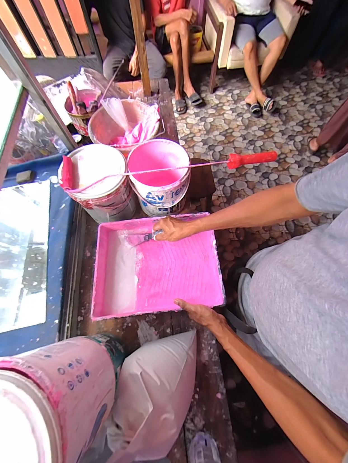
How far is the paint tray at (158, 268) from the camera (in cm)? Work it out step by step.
Edge pixels: (93, 273), (221, 274)
Real size ≈ 38.6 cm
Size in pixels = √((221 − 93)² + (274 − 273)²) = 128 px
Focal length ≈ 180 px
Distance = focal length × real size ÷ size in pixels = 180 × 38.6 ÷ 128 = 54.3 cm
